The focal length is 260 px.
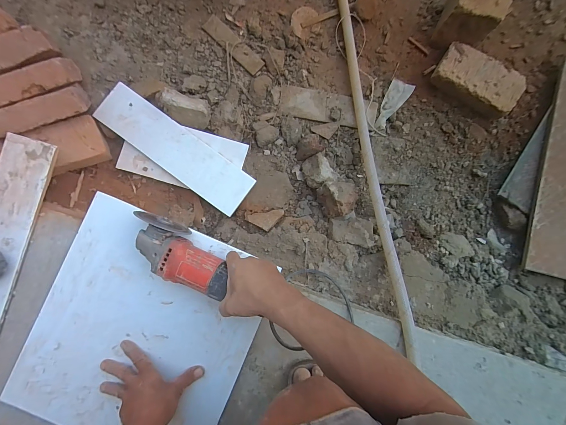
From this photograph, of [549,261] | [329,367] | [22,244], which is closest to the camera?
[329,367]

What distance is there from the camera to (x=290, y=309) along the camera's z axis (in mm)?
333

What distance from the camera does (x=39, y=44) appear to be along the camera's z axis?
19.73 inches

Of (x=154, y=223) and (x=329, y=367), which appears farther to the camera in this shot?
(x=154, y=223)

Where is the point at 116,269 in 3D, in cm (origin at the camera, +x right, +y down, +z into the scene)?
(-30.2, 10.3, 47.5)

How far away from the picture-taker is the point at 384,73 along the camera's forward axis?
63.5 cm

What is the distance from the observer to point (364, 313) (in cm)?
48.6

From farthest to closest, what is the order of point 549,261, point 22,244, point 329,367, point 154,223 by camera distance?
point 549,261
point 22,244
point 154,223
point 329,367

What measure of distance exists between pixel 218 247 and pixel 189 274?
0.274 ft

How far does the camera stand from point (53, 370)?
467 mm

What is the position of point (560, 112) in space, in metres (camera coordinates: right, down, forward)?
(0.653, -0.236, 0.615)

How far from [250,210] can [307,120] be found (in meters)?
0.26

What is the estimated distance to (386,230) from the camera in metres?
0.52

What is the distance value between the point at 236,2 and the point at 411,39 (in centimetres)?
43.3

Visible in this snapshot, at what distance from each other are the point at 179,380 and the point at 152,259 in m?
0.21

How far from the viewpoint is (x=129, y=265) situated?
47.6 centimetres

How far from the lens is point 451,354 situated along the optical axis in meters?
0.48

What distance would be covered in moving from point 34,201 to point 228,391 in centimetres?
49.4

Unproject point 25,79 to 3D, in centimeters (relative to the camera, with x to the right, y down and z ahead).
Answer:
(-48.3, -25.0, 49.1)

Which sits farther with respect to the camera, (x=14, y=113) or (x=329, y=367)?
(x=14, y=113)

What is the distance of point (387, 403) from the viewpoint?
10.05 inches

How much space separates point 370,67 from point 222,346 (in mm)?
697

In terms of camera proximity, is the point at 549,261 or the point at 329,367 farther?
the point at 549,261
